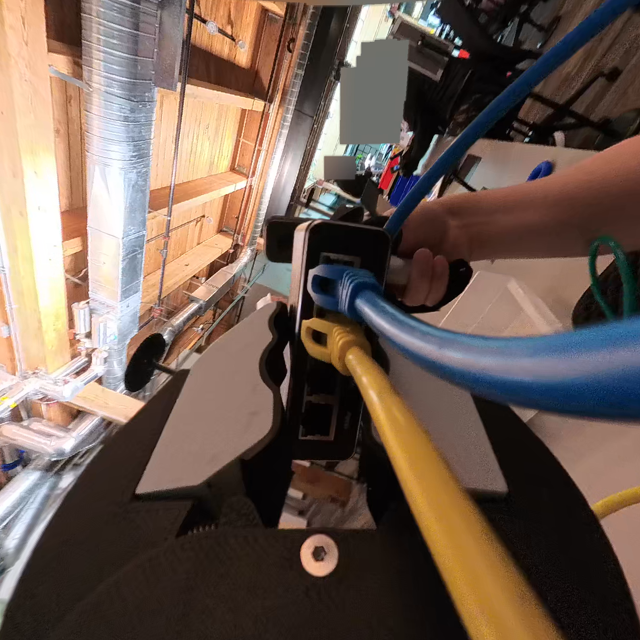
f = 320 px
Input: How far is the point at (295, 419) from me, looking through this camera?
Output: About 5.0 inches from the camera.
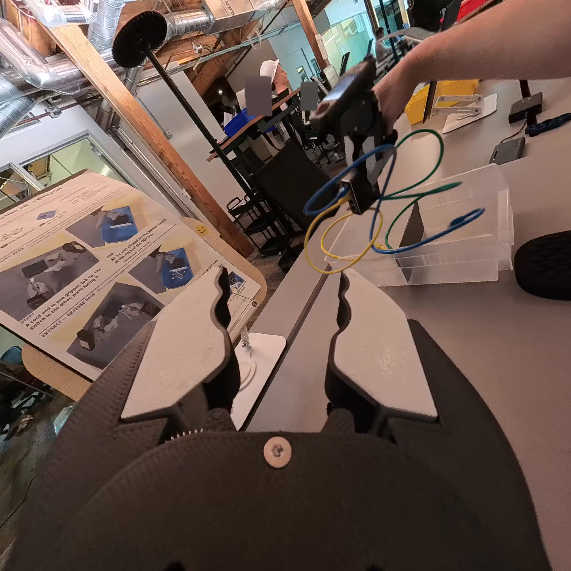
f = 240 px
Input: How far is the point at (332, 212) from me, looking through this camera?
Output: About 42.2 inches from the camera.
